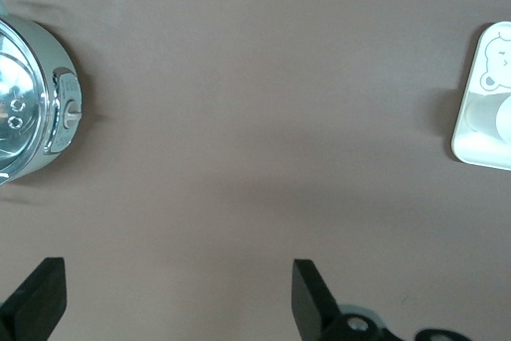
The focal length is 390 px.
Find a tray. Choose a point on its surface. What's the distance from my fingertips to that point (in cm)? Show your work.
Where the fingertips would meet: at (178, 280), depth ≈ 16.4 cm
Tray: at (491, 80), depth ≈ 58.9 cm
Forward = object depth − fingertip depth = 58.9 − 16.4 = 42.5 cm
Right of the fingertips ≈ 45.6 cm
Down from the fingertips ≈ -14.6 cm
Total distance = √(forward² + right² + down²) = √(42.5² + 45.6² + (-14.6)²) = 64.0 cm
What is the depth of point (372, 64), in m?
0.60
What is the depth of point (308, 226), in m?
0.64
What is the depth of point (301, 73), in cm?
60.0
